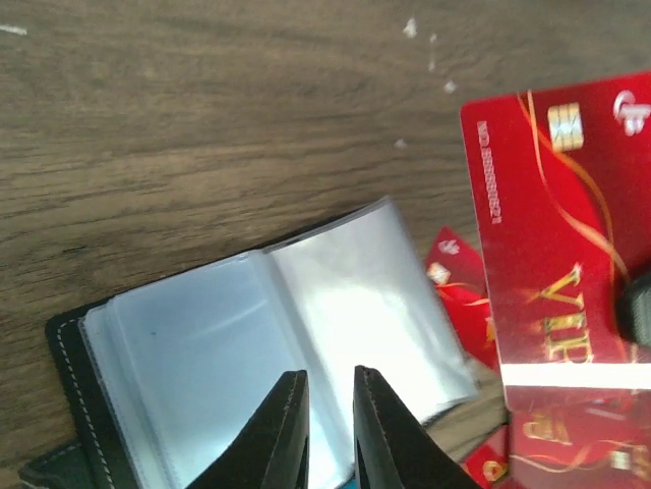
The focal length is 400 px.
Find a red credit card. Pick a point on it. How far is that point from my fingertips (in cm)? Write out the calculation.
Where the fingertips would meet: at (332, 393), depth ~ 9.5 cm
Red credit card: at (559, 158), depth ~ 10.6 cm
Forward = object depth - fingertip depth = 10.6 - 9.5 = 1.1 cm
Right of the fingertips ~ 6.1 cm
Down from the fingertips ~ -5.9 cm
Straight-line distance = sqrt(forward**2 + right**2 + down**2) = sqrt(1.1**2 + 6.1**2 + (-5.9)**2) = 8.6 cm
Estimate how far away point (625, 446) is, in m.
0.220
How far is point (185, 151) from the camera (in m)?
0.175
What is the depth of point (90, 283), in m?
0.148
